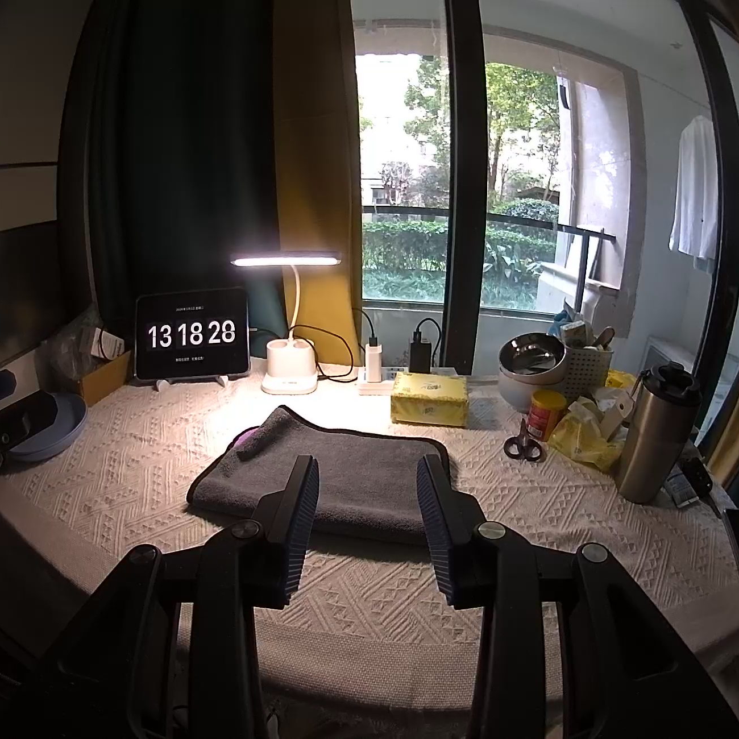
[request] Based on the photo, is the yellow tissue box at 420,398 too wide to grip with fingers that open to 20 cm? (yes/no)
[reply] no
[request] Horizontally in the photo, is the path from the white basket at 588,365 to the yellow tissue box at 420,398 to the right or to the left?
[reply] left
